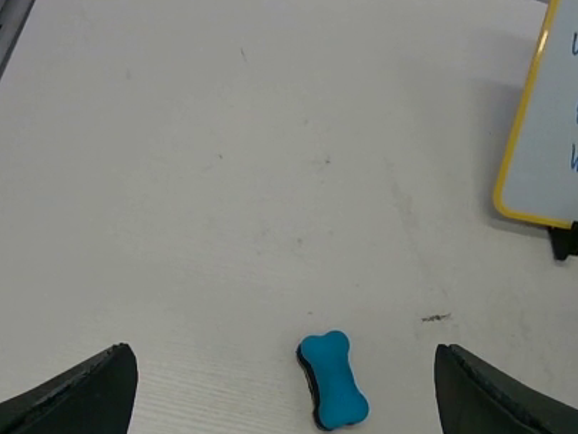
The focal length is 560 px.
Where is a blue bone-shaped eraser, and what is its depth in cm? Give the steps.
Location: (333, 380)
Opposite edges: (320, 334), (345, 426)
Apparent size = √((345 - 320)² + (426 - 334)²) = 95 px
Actual size ≈ 7.1 cm
Depth = focal length × actual size / apparent size = 560 × 7.1 / 95 = 41.9 cm
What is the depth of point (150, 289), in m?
0.434
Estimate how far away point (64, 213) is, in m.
0.441
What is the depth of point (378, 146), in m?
0.523
